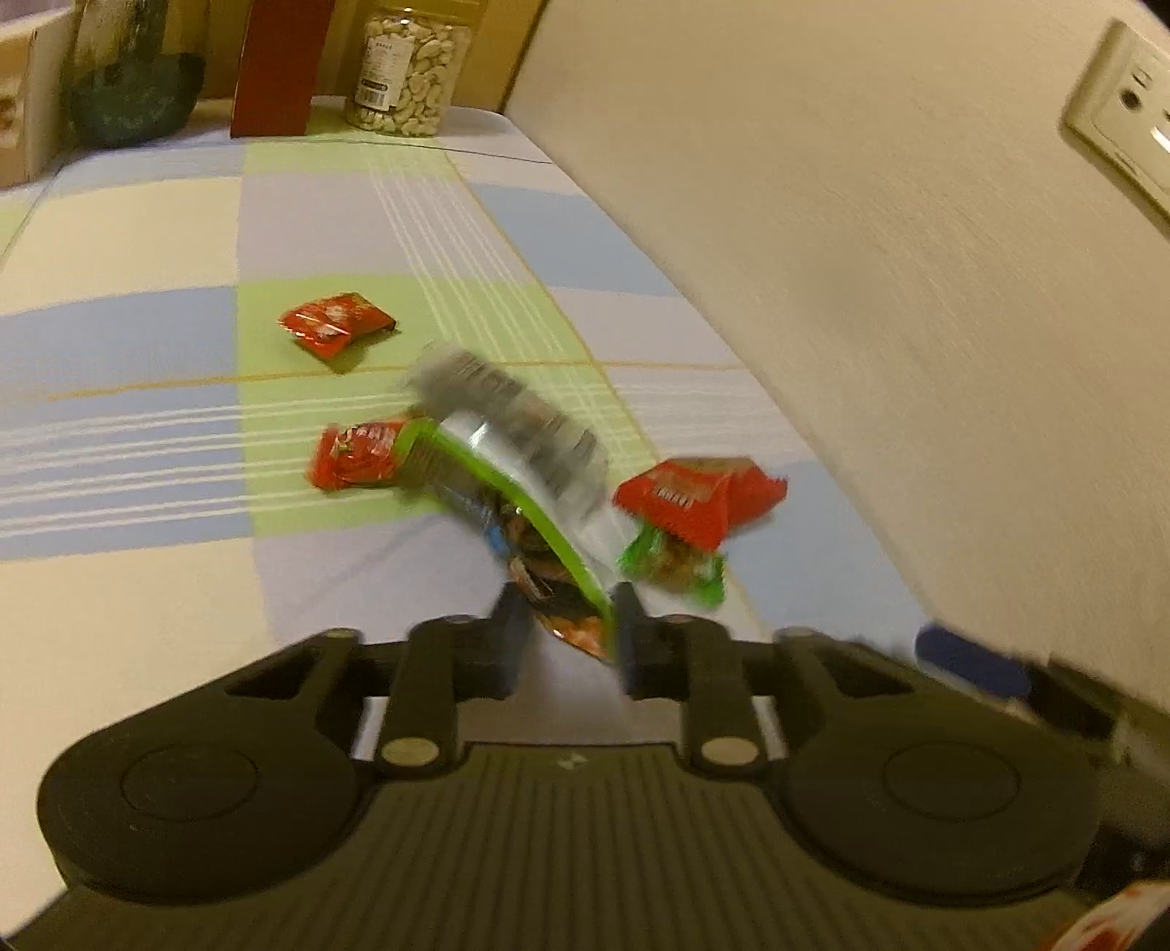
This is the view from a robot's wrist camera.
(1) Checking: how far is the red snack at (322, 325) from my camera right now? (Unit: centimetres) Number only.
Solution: 21
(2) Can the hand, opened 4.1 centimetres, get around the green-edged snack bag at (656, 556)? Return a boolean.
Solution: True
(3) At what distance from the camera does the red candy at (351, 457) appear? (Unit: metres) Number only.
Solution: 0.18
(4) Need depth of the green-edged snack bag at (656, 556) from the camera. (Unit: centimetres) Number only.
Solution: 20
